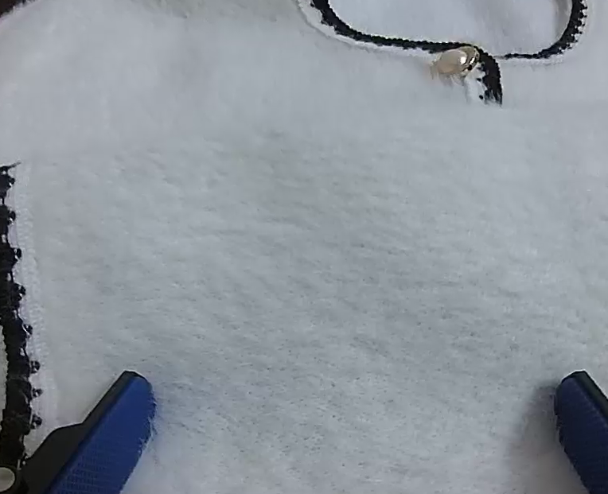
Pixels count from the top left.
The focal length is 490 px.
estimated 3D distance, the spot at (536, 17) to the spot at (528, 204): 15.5 cm
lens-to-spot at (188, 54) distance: 19.7 cm
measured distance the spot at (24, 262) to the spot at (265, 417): 7.9 cm
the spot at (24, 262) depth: 12.0 cm
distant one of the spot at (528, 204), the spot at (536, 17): the spot at (536, 17)
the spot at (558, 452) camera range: 9.1 cm
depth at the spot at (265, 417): 10.1 cm
